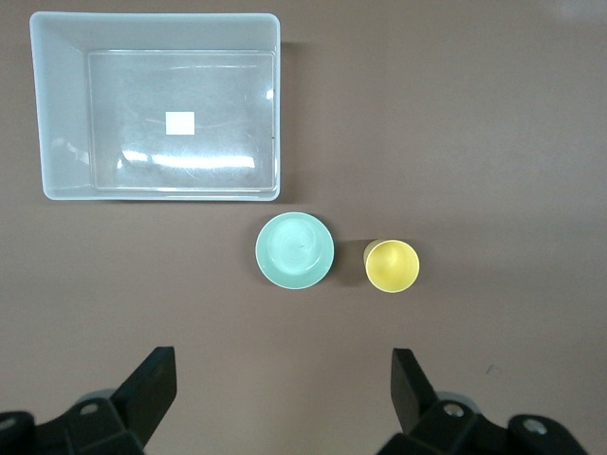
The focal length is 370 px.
- I need the actual distance from the bowl at <294, 250> to the box at <64, 180>, not the on-screen one. (in cm) Round it. Tell me briefly.
- Best guess: 35 centimetres.
- what is distance of the cup at <392, 266> to the camera
(in cm) Round it. Tell me briefly.
- It's about 56 centimetres away.
- I want to know how far the cup at <392, 266> is from the surface at <85, 273>. (in cm) Round it. Tell me briefly.
- About 50 centimetres.
- The surface at <520, 192> to the surface at <296, 30>, how far in cm? Round it. Tell me briefly.
- My estimate is 44 centimetres.
- How far are the surface at <561, 373> and the surface at <464, 335> from each other in cm? Round it. Tell me briefly.
- Estimated: 19 centimetres.
